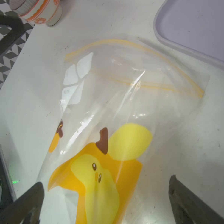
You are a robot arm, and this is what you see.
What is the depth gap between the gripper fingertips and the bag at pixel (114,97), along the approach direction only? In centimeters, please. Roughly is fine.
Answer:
10cm
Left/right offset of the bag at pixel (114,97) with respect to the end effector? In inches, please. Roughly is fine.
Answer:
1in to the right
